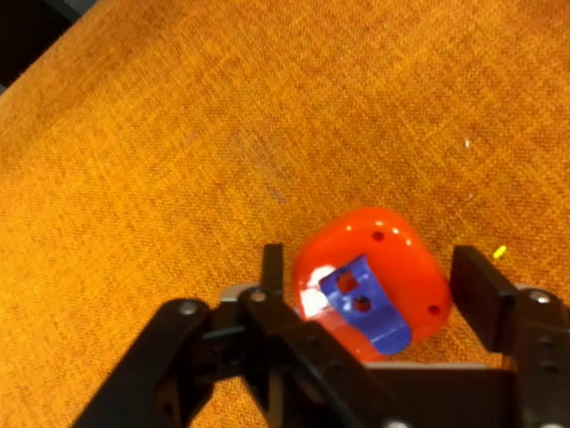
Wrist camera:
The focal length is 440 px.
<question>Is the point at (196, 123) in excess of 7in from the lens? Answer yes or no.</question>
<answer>Yes.</answer>
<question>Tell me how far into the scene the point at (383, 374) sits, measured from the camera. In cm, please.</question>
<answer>9.3cm.</answer>
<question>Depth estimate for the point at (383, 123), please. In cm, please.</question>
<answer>20.3cm.</answer>
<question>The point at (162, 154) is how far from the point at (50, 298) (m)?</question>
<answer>0.103m.</answer>
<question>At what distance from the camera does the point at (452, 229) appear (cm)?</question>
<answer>18.7cm.</answer>
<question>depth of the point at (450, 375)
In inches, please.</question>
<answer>3.7in.</answer>
